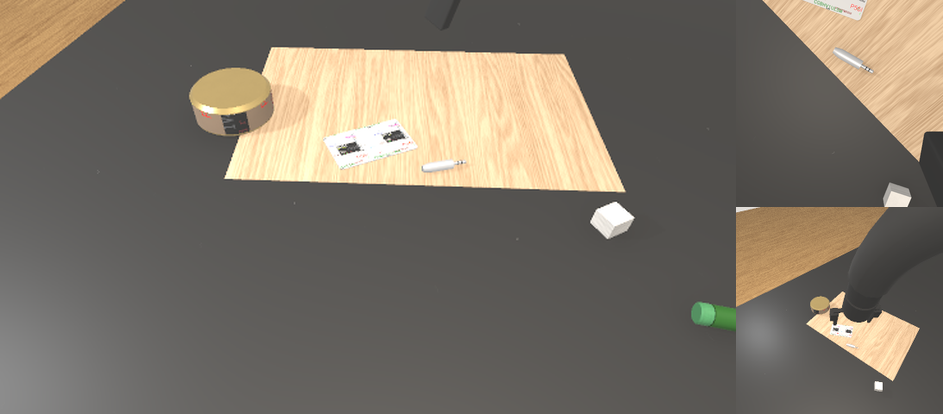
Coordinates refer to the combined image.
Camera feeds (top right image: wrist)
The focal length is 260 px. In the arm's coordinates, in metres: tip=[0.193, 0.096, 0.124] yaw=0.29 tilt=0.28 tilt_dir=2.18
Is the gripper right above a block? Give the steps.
Block: at (896, 196)
Spot straight below the gripper: (840, 78)
Gap right in the image ≈ 0.059 m
Gap up in the image ≈ -0.123 m
Image right, in the arm's axes = (cos(yaw), sin(yaw)) = (cos(0.29), sin(0.29)) = (0.958, 0.286)
Image up, in the arm's axes = (-sin(yaw), cos(yaw)) = (-0.286, 0.958)
Move = gap right * image right + gap up * image up = 0.059 * (0.958, 0.286) + (-0.123) * (-0.286, 0.958) = (0.092, -0.101) m
Target = tip + move = (0.193, 0.096) + (0.092, -0.101) = (0.285, -0.005) m
Length of the move = sqrt(0.092^2 + (-0.101)^2) = 0.137 m
Lined up (within 0.02 m)? 0.137 >= 0.02, so no
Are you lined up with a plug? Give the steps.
Plug: at (850, 59)
Spot straight below the gripper: (840, 78)
Gap right in the image ≈ 0.010 m
Gap up in the image ≈ 0.021 m
Image right, in the arm's axes = (cos(yaw), sin(yaw)) = (cos(0.29), sin(0.29)) = (0.958, 0.286)
Image up, in the arm's axes = (-sin(yaw), cos(yaw)) = (-0.286, 0.958)
Move = gap right * image right + gap up * image up = 0.010 * (0.958, 0.286) + 0.021 * (-0.286, 0.958) = (0.004, 0.023) m
Target = tip + move = (0.193, 0.096) + (0.004, 0.023) = (0.197, 0.119) m
Length of the move = sqrt(0.004^2 + 0.023^2) = 0.023 m
Lined up (within 0.02 m)? 0.023 >= 0.02, so no
